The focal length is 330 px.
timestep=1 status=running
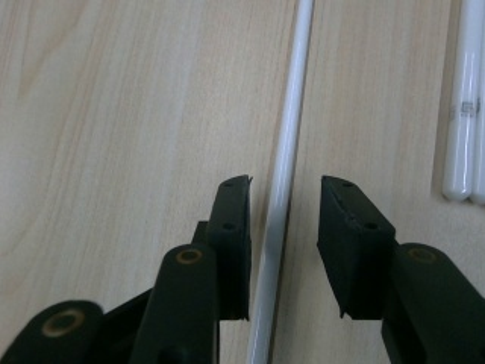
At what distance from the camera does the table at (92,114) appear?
13.4 centimetres
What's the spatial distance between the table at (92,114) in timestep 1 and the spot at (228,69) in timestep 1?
5.7 centimetres
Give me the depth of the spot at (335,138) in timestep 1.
11.9 centimetres
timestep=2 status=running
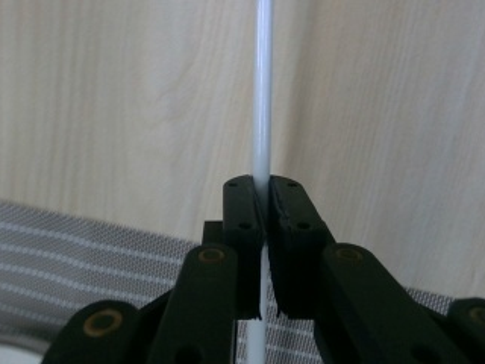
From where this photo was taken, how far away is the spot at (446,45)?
15.3 centimetres
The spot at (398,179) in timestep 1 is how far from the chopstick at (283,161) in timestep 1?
4.1 centimetres
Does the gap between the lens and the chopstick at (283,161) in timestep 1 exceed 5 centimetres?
Yes
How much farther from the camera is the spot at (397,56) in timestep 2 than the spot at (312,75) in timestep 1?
3.1 centimetres
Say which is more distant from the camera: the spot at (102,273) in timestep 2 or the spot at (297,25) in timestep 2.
The spot at (102,273) in timestep 2
